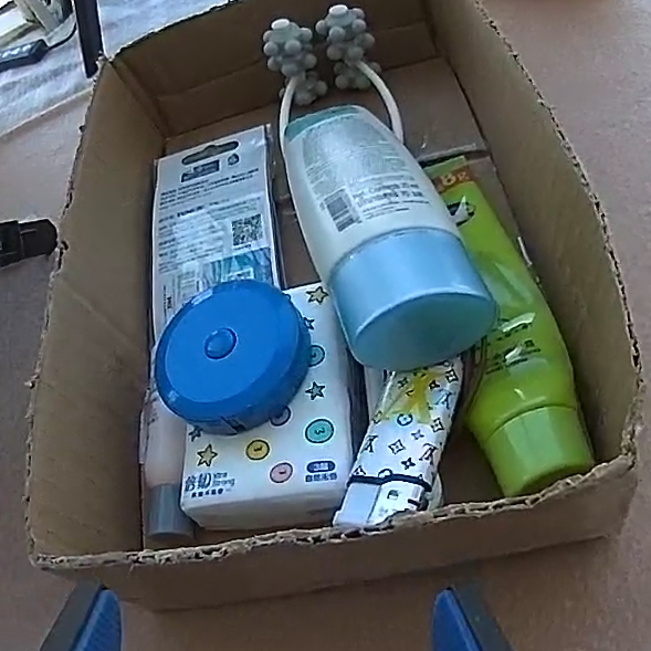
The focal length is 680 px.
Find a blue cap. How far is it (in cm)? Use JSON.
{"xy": [229, 359], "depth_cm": 20.2}
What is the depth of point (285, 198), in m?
0.284
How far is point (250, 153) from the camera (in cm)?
29.4
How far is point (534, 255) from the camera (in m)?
0.227
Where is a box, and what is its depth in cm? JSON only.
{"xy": [192, 80], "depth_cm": 31.3}
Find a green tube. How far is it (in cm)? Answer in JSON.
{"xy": [524, 415], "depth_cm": 17.7}
